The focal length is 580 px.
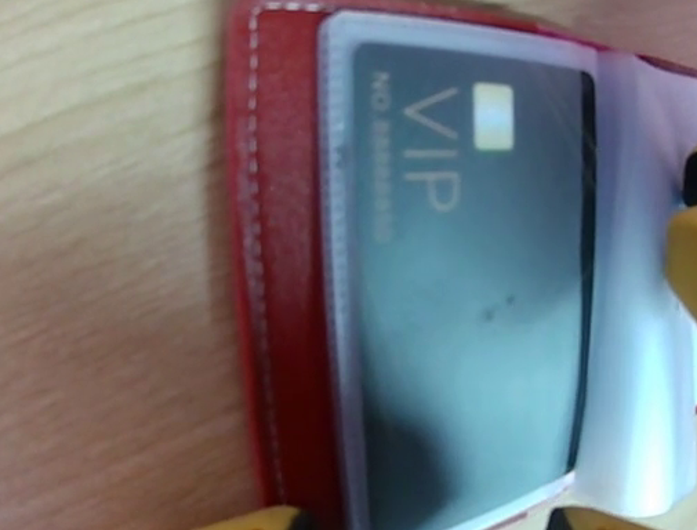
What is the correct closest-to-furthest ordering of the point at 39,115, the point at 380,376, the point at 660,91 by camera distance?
the point at 39,115 → the point at 380,376 → the point at 660,91

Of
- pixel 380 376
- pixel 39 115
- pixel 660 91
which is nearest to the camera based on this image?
pixel 39 115

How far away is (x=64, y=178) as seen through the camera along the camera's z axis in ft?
0.242

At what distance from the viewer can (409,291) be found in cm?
9.2

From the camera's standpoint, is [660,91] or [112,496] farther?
[660,91]

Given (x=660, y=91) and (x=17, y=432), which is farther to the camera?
(x=660, y=91)

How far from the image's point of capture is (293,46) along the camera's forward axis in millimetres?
82

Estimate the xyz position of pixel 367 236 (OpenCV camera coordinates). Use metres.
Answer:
(0.003, -0.004, 0.088)

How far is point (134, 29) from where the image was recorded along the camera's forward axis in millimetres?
75

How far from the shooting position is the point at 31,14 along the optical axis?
67 mm

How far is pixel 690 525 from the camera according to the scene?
175mm

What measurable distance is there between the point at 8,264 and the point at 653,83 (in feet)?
0.428

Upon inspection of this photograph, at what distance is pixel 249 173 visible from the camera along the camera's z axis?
0.274 feet

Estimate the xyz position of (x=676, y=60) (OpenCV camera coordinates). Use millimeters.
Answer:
(89, -56, 133)

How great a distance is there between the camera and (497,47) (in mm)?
93

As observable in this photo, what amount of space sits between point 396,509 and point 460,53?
7.9cm

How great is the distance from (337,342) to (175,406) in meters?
0.027

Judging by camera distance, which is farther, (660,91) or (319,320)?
(660,91)

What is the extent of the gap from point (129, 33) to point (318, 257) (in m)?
0.044

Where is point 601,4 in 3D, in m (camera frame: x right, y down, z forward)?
(0.058, -0.061, 0.116)

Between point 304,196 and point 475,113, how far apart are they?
32mm

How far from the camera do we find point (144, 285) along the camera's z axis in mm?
81

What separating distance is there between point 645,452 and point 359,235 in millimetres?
80
